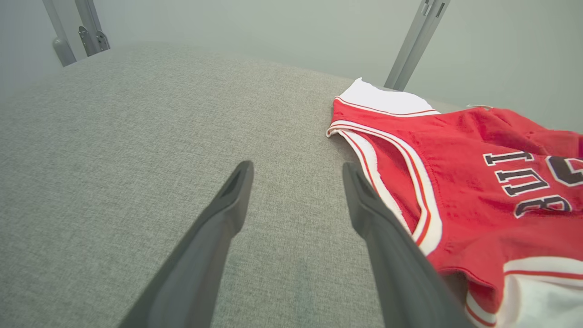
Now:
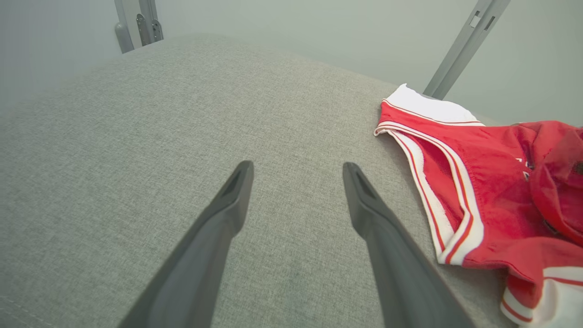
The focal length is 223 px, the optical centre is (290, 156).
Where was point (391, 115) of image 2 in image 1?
[343, 114]
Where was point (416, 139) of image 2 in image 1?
[368, 137]
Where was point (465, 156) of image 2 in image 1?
[420, 148]
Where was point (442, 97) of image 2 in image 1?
[402, 89]
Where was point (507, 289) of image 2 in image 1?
[469, 293]
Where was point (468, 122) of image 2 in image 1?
[424, 112]
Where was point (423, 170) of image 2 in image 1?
[377, 169]
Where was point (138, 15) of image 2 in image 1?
[80, 28]
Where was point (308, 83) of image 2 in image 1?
[257, 86]
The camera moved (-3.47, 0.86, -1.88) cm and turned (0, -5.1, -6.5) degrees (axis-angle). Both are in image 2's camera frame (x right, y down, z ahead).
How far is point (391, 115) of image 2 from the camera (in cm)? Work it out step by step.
Same point in image 1: (343, 114)
Lens distortion: small
With the camera's turn undone = (343, 114) rotated by (0, 5.1, 6.5) degrees = (369, 120)
Shift in x = 369 - 391 = -22 px
Pixels from centre = 369 - 290 = 79 px
Depth = (focal length * move right - pixels from centre * move ahead) / shift = (223 * (-3.47) - 79 * (-1.88)) / (-22) = (-773.81 - (-148.52)) / (-22) = -625.29 / (-22) = 28.4 cm
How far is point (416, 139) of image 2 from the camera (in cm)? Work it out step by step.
Same point in image 1: (368, 137)
Lens distortion: small
With the camera's turn undone = (368, 137) rotated by (0, 5.1, 6.5) degrees = (393, 147)
Shift in x = 393 - 416 = -23 px
Pixels from centre = 393 - 290 = 103 px
Depth = (focal length * move right - pixels from centre * move ahead) / shift = (223 * (-3.47) - 103 * (-1.88)) / (-23) = (-773.81 - (-193.64)) / (-23) = -580.17 / (-23) = 25.2 cm
